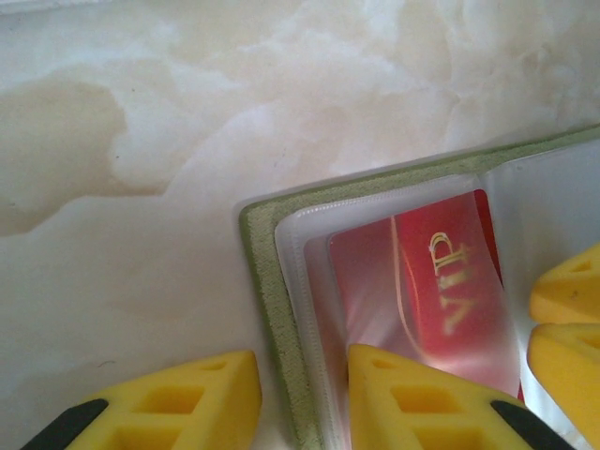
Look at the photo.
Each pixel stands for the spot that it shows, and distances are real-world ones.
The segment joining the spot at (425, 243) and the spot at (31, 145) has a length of 9.9 cm.
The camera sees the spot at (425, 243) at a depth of 10.8 cm.
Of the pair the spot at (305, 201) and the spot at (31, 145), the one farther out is the spot at (305, 201).
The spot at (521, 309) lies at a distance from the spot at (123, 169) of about 13.2 cm.
